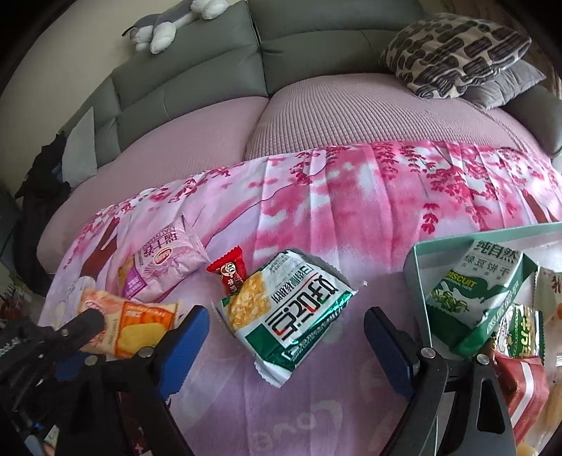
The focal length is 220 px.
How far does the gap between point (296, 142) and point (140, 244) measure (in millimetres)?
248

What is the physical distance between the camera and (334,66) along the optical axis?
0.534 meters

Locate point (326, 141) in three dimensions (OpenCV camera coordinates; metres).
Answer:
(0.057, -0.146, 0.268)

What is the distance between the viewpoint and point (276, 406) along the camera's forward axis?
3.88 inches

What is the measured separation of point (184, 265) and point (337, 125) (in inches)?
11.12

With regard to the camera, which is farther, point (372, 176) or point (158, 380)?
point (372, 176)

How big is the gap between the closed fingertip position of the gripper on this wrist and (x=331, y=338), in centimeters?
3.4

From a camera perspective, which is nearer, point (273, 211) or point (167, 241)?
point (167, 241)

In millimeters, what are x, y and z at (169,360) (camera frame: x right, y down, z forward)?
(-45, 44, 67)

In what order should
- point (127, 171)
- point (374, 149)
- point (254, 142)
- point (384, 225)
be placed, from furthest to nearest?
1. point (127, 171)
2. point (254, 142)
3. point (374, 149)
4. point (384, 225)

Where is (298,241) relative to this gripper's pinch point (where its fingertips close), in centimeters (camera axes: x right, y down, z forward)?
(0.9, -4.1, 3.4)

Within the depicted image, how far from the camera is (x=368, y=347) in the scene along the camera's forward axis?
108 mm

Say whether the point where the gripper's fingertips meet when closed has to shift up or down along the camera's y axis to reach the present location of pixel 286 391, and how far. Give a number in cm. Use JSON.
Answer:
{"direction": "down", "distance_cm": 4.5}

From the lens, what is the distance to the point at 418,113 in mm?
255

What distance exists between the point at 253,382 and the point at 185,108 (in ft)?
2.929

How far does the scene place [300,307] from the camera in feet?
0.354

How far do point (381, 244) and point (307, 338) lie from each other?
0.086 metres

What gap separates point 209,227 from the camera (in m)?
0.198

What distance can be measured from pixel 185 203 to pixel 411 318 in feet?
0.804

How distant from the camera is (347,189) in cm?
18.3

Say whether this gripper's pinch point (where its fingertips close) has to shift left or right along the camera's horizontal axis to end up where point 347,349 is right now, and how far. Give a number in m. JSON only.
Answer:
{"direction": "right", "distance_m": 0.035}

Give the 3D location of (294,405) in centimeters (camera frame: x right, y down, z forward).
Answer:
(0.6, 8.8, 9.7)

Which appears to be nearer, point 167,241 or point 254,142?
point 167,241

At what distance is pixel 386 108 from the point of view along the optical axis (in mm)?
278

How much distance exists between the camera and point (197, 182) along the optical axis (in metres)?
0.261

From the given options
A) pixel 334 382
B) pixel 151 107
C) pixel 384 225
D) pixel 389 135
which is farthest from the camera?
pixel 151 107

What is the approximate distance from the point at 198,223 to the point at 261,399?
0.558ft
